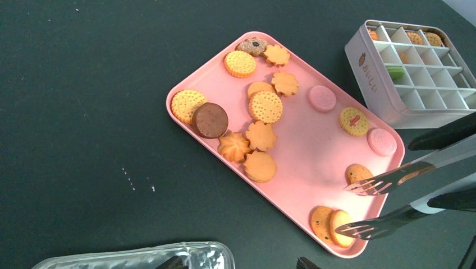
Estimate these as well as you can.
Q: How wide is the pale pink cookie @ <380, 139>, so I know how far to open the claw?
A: ~46 millimetres
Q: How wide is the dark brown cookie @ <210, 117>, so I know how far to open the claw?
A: ~44 millimetres
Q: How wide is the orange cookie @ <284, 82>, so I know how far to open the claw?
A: ~40 millimetres
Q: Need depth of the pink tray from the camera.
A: ~335 millimetres
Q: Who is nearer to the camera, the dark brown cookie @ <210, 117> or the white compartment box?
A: the dark brown cookie
